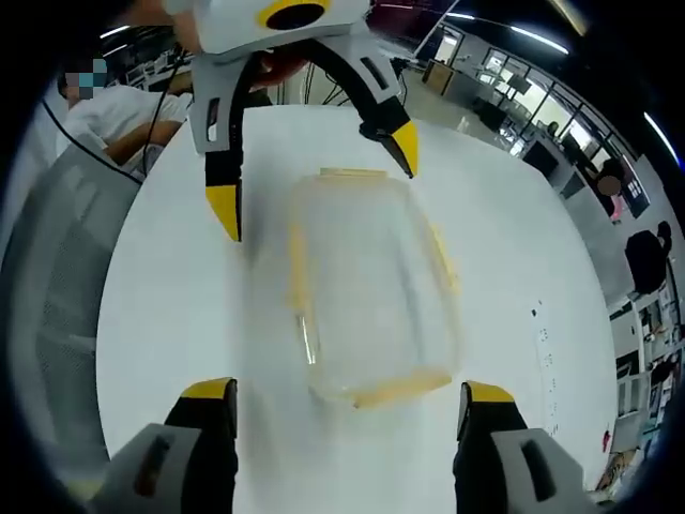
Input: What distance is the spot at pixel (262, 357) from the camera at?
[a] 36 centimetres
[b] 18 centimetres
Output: [b] 18 centimetres
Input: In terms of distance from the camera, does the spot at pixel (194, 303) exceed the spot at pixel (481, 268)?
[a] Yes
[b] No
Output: [b] No
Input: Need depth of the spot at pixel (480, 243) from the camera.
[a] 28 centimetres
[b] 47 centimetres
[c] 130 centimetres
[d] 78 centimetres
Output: [a] 28 centimetres
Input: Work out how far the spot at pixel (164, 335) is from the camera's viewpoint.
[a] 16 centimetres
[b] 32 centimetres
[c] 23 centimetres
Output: [a] 16 centimetres
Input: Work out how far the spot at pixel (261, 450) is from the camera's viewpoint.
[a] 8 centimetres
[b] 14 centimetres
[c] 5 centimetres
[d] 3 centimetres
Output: [b] 14 centimetres
